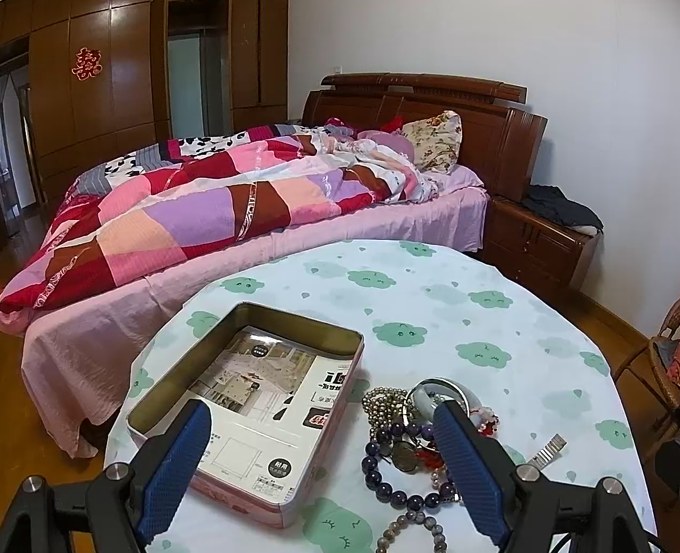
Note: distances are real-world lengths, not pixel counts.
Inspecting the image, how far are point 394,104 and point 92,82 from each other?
8.616ft

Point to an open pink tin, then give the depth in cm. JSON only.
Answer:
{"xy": [188, 388], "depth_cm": 29.7}

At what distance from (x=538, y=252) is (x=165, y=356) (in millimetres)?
1525

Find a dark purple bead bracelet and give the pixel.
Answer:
(399, 498)

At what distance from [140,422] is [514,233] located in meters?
1.616

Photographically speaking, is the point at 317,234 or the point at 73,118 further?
the point at 73,118

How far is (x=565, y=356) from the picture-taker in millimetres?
358

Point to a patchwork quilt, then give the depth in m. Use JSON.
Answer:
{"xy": [221, 202], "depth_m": 0.916}

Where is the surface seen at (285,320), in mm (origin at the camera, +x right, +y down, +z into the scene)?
(-61, 49, 364)

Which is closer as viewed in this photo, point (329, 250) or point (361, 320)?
point (361, 320)

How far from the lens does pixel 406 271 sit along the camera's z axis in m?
0.520

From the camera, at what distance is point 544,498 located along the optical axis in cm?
5.4

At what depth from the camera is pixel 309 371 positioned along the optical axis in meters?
0.338

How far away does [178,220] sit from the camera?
0.832 metres

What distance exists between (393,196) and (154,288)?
0.944 metres

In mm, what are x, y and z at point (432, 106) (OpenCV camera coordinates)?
(567, -1037, 1765)

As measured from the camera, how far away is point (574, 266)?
1193mm

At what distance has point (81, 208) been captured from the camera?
104.0 centimetres

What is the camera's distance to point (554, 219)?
4.279ft

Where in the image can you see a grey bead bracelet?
(412, 552)
